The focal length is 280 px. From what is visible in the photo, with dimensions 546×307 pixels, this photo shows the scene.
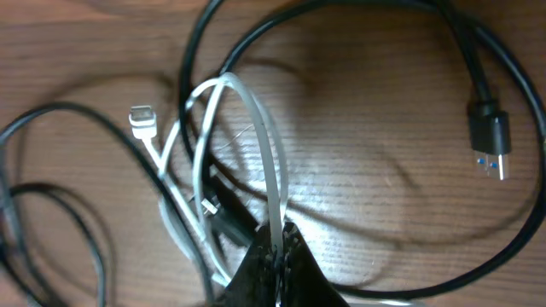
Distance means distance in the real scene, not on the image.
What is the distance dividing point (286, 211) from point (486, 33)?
0.393ft

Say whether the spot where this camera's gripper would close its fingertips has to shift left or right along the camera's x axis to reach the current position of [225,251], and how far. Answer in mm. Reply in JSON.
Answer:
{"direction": "left", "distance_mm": 26}

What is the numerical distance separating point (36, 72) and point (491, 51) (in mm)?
221

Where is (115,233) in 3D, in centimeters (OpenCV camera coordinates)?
(-9.7, 5.1, 17.2)

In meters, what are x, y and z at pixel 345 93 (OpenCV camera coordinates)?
(0.034, -0.027, 0.128)

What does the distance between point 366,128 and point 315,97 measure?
0.093 ft

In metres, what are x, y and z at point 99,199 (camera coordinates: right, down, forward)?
(-0.103, 0.028, 0.166)

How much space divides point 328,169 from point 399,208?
0.042m

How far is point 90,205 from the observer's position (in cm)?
16.8

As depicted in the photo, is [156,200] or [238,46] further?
[156,200]

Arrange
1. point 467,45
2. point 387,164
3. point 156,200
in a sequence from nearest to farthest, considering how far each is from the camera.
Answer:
point 467,45
point 387,164
point 156,200

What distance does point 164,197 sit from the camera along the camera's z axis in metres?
0.154

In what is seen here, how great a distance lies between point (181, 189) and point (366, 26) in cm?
12.4

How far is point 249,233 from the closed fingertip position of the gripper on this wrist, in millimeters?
59

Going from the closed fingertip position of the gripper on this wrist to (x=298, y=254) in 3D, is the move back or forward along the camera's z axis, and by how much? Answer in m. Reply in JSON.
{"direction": "back", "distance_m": 0.022}

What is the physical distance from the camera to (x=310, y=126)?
0.135m

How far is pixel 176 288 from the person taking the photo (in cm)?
17.8

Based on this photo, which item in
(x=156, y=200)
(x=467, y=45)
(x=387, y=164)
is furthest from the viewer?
(x=156, y=200)

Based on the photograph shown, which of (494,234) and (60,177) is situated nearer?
(494,234)

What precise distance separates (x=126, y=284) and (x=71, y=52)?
146 mm

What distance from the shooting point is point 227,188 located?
5.96 inches

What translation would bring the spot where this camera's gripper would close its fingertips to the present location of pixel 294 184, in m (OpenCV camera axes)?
(0.013, -0.018, 0.050)

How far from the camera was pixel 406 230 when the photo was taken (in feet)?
0.472

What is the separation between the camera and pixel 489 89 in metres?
0.116

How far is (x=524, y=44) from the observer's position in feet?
0.369

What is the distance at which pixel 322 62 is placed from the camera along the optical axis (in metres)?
0.126
